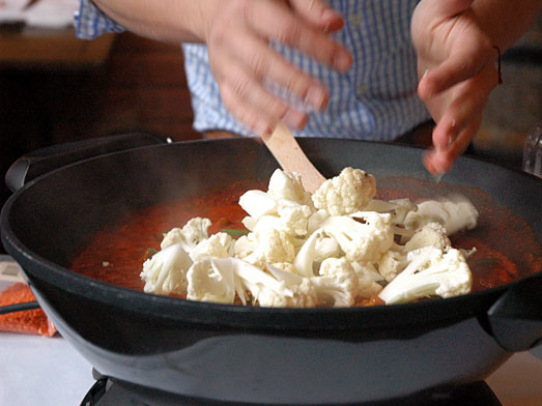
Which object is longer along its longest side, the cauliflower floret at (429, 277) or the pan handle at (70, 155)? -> the pan handle
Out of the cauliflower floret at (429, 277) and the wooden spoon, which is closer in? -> the cauliflower floret
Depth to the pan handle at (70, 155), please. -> 884 mm
